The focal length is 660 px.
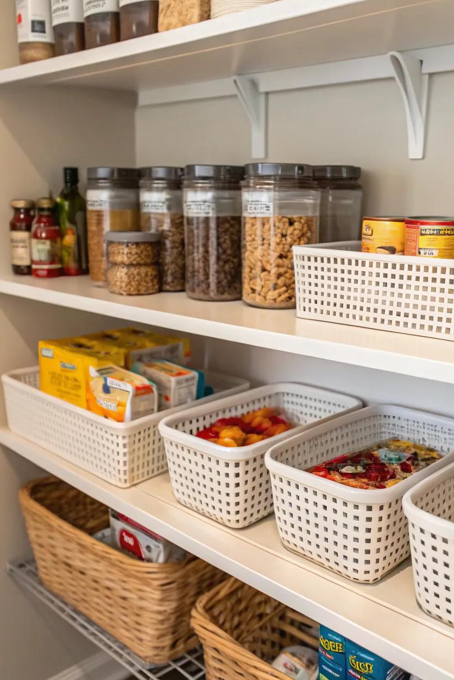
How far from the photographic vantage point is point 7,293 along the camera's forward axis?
1606mm

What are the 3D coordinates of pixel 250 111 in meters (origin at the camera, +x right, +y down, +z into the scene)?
(0.05, -0.51, 1.48)

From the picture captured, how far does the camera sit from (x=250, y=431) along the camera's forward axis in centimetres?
133

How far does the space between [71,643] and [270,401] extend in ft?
3.43

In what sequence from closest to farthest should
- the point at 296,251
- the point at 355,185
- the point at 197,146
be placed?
1. the point at 296,251
2. the point at 355,185
3. the point at 197,146

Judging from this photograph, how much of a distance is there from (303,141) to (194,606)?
988 millimetres

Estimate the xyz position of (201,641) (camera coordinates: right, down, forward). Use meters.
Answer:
(-0.05, 0.57, 1.23)

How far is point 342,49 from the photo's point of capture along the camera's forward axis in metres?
1.17

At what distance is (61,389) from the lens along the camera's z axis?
1.51 m

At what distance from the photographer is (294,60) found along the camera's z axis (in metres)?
1.29

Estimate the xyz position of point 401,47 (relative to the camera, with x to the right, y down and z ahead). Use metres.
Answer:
(0.30, -0.51, 1.15)

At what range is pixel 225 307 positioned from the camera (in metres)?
1.25

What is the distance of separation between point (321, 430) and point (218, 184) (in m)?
0.51

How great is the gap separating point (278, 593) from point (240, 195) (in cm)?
75

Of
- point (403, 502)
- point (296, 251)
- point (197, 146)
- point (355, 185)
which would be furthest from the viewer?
point (197, 146)

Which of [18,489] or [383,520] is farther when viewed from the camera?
[18,489]

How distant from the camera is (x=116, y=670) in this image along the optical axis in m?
2.03

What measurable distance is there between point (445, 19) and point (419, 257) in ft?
1.14

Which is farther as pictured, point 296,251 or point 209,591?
point 209,591

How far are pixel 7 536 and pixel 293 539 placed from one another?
1.02 m

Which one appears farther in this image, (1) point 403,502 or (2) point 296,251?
(2) point 296,251

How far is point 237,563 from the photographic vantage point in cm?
107

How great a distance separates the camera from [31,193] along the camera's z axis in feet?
5.64
